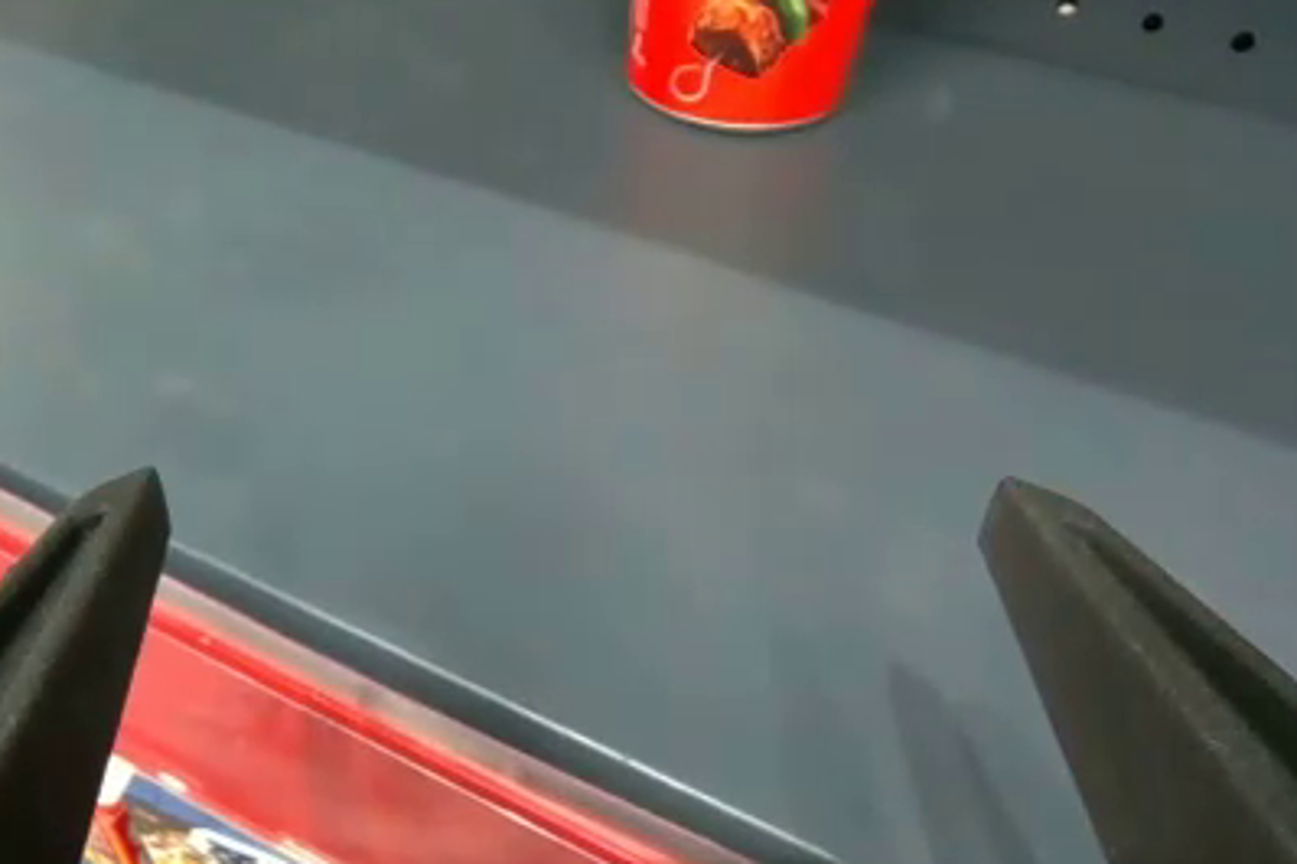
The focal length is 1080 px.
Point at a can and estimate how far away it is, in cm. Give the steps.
Position in the image: (747, 24)
Endpoints: (630, 42), (858, 42)
Size in pixels = 858 - 630 = 228 px
Actual size ≈ 6.3 cm
Distance from the camera = focal length * actual size / size in pixels = 1080 * 6.3 / 228 = 29.8 cm
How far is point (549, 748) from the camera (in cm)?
16.7
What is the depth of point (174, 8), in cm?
31.8
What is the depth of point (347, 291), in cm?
23.7
